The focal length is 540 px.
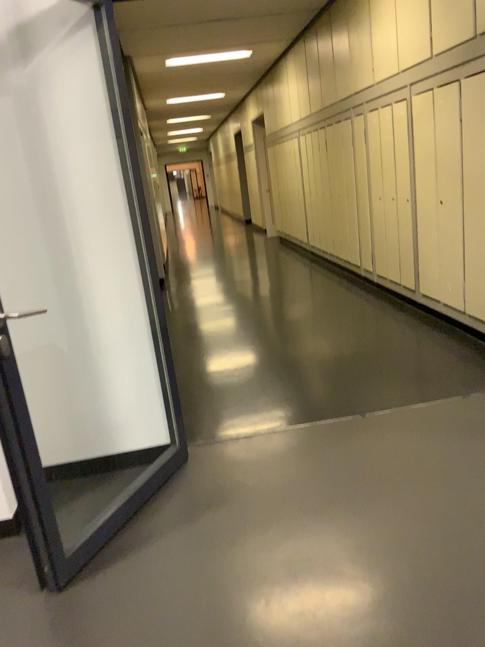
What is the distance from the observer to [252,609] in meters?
1.78

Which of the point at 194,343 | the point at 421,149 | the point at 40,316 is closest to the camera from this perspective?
the point at 40,316

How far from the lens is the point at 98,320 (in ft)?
8.52

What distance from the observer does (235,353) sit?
4406 mm

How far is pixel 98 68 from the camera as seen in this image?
2322mm

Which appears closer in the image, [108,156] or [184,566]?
[184,566]

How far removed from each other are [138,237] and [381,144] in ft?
10.1

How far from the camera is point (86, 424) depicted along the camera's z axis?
272cm

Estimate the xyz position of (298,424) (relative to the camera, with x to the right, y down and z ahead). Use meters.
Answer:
(0.32, 0.60, 3.00)

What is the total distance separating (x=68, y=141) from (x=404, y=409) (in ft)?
7.32

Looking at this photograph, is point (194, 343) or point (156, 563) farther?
point (194, 343)

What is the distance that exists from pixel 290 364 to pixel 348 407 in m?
0.91

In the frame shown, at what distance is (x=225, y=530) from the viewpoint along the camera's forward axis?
2188mm

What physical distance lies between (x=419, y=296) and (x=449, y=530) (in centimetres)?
285

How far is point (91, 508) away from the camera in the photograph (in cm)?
234

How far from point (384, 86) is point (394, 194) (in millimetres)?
900

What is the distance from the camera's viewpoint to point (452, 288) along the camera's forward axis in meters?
4.02

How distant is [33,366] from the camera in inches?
103

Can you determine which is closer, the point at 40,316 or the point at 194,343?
the point at 40,316

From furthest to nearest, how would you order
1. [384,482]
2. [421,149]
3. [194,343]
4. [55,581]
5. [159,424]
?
[194,343] > [421,149] > [159,424] > [384,482] > [55,581]

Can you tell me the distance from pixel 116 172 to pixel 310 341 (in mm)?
2470

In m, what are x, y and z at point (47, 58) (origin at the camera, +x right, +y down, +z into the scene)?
(-0.83, -1.10, 2.30)

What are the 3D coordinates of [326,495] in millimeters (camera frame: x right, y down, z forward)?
(369, 781, 2344)
